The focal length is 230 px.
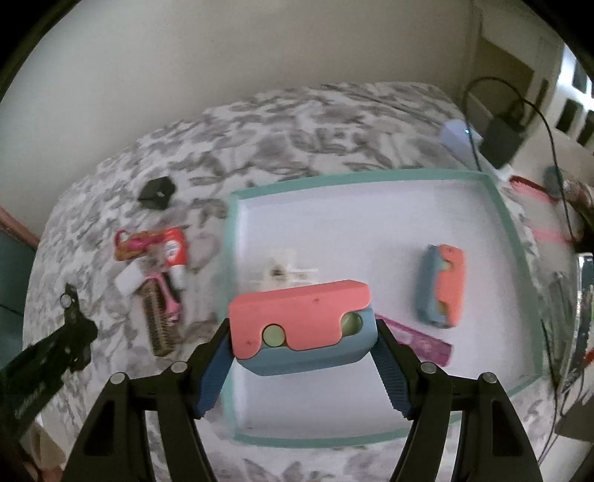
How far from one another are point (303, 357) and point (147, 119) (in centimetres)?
62.0

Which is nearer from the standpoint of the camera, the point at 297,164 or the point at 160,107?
the point at 297,164

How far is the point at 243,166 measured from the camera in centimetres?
27.6

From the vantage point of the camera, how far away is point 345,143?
0.871 ft

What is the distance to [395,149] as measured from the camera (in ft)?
0.827

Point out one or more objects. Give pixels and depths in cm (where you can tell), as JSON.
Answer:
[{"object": "small black box", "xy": [158, 193], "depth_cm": 25.9}, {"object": "bed", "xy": [316, 122], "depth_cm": 29.4}, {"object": "small white block", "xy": [128, 279], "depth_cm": 20.1}, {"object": "red tube", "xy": [174, 246], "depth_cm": 22.9}, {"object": "shallow tray", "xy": [498, 207]}, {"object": "brown comb", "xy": [158, 326], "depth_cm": 18.1}]

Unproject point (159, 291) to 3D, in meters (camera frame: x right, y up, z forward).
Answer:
(-0.151, -0.032, 0.209)

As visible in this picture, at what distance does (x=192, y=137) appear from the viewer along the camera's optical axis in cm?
33.9

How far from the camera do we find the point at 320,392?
16.7cm

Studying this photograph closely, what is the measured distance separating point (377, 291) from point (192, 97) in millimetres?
530

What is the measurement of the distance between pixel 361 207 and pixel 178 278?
206 mm

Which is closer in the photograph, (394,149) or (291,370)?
(291,370)

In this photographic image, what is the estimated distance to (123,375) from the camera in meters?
0.062

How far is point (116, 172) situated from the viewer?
37.0 centimetres

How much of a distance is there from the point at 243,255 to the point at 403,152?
0.233 metres

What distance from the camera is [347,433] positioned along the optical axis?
14.8 centimetres

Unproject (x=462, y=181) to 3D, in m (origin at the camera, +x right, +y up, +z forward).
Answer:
(0.186, 0.092, 0.203)
